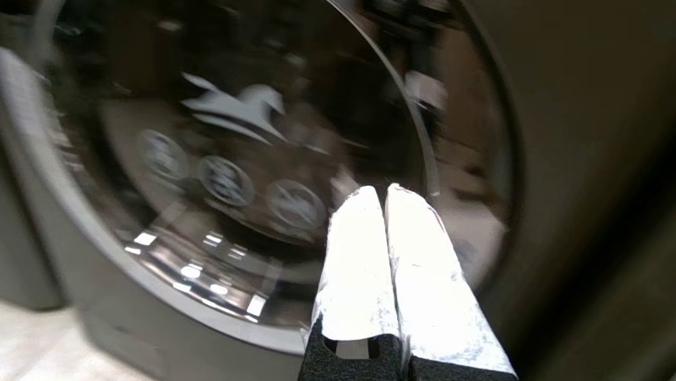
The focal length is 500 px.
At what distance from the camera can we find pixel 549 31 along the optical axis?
0.989ft

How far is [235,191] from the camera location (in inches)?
20.12

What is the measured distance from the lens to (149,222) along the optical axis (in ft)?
2.002

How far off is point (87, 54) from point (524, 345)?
51.7 cm

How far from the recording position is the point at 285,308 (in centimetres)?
60.1

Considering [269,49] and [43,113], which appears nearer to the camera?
[269,49]

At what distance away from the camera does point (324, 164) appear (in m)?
0.445

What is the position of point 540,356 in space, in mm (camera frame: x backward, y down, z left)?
(-501, 170, -207)

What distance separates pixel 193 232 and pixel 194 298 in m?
0.109

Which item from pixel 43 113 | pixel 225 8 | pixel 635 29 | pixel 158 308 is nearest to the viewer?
pixel 635 29

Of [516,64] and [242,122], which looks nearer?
[516,64]

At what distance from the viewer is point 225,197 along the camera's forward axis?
0.522 m

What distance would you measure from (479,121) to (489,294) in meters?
0.175

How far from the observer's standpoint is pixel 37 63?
0.504 metres

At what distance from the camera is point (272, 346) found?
0.643 meters

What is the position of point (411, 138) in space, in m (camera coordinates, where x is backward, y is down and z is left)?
(-0.387, -0.040, -0.056)

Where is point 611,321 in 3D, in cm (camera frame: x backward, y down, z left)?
(-42.3, 11.3, -23.6)

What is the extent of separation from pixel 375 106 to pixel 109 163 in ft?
1.117

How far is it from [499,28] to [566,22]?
38mm

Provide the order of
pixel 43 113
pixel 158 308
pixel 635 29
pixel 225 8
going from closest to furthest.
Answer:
1. pixel 635 29
2. pixel 225 8
3. pixel 43 113
4. pixel 158 308

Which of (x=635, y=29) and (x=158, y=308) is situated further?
(x=158, y=308)

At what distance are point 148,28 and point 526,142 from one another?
1.051 ft

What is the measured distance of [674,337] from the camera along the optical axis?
0.397 meters
